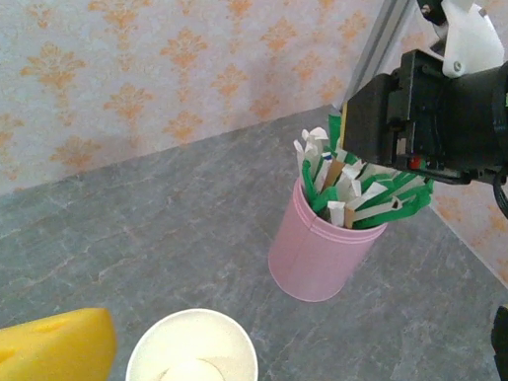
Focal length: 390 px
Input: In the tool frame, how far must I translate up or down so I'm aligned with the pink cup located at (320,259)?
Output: down by 17.5 cm
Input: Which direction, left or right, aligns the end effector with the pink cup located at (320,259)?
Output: right
